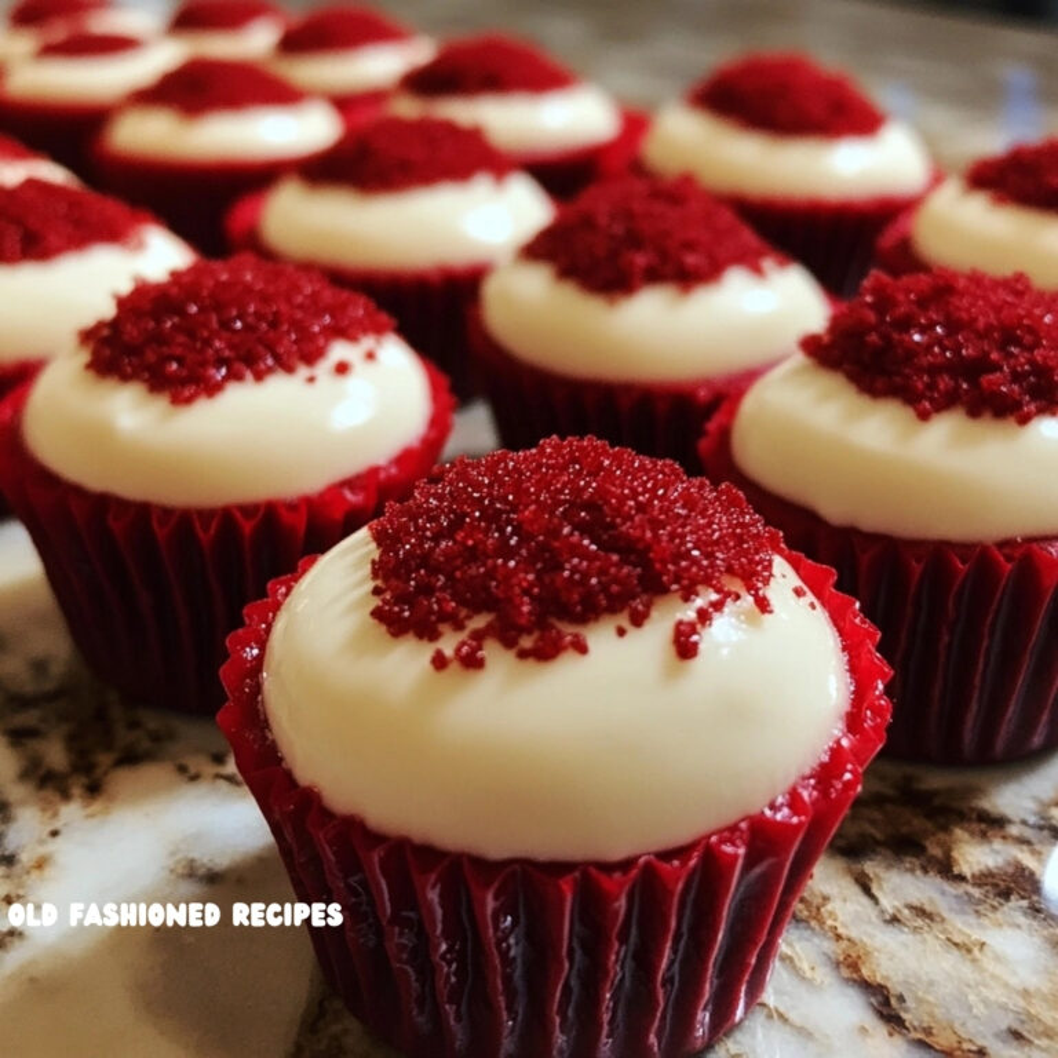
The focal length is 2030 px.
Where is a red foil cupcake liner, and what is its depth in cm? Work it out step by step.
Location: (595, 402)
Edge pixels: (480, 386), (708, 419)
Apparent span = √((708 - 480)² + (419 - 386)²) = 230 px
True span ≈ 4.1 cm
Distance from the camera = focal length · true span / apparent span = 2030 · 4.1 / 230 = 36.2 cm
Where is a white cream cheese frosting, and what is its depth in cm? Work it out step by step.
Location: (548, 723)
Edge pixels: (267, 715), (838, 728)
Apparent span = √((838 - 267)² + (728 - 715)²) = 571 px
True span ≈ 6.8 cm
Distance from the camera = focal length · true span / apparent span = 2030 · 6.8 / 571 = 24.2 cm
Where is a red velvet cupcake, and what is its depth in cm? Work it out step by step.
Location: (637, 320)
Edge pixels: (477, 372), (799, 265)
Apparent span = √((799 - 477)² + (372 - 265)²) = 339 px
True span ≈ 5.9 cm
Distance from the camera = focal length · true span / apparent span = 2030 · 5.9 / 339 = 35.3 cm
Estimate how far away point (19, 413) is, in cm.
32.6
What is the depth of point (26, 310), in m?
0.36
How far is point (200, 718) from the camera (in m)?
0.32
